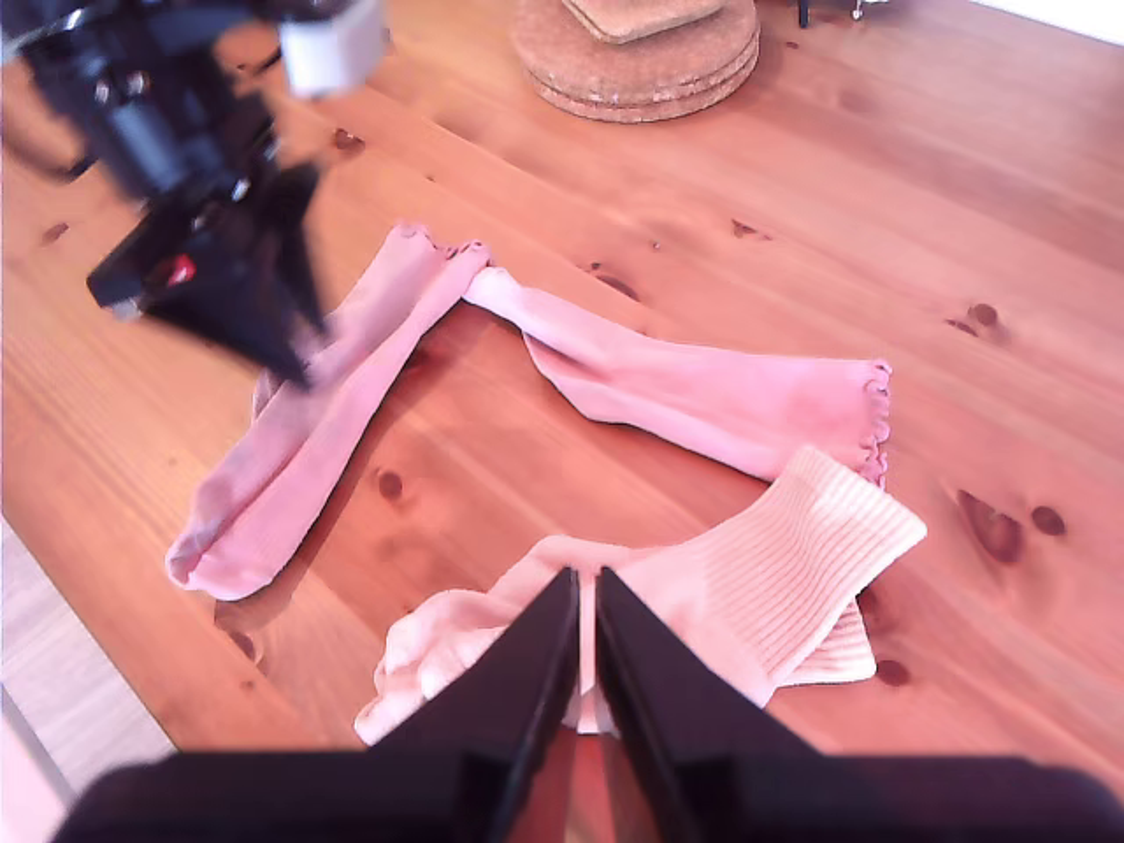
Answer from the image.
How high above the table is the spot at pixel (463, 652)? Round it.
It's 3 inches up.

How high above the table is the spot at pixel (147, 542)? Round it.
Its height is 0 inches.

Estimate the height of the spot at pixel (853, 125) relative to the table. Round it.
Its height is 0 inches.

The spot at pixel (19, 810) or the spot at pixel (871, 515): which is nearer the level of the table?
The spot at pixel (19, 810) is lower.

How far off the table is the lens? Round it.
The camera is at 13 inches.

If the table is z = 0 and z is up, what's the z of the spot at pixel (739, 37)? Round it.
It's 1 inch up.

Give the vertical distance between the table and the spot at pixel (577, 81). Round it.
It's 1 inch up.

